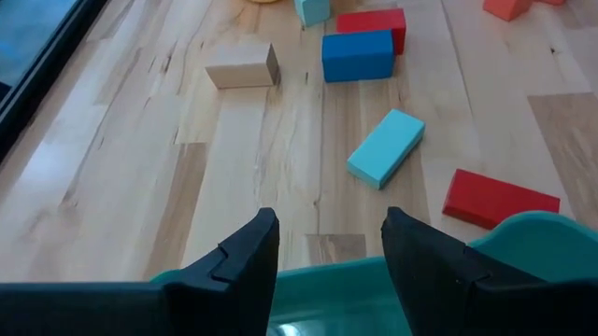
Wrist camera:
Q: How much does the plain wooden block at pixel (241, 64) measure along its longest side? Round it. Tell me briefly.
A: close to 7 cm
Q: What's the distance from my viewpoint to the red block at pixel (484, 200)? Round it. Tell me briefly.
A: 19 cm or so.
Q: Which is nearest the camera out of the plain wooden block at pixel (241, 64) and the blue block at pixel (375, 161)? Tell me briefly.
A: Closer: the blue block
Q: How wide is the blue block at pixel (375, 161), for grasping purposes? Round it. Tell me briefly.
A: It measures about 3 cm.
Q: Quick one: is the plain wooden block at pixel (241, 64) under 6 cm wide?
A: yes
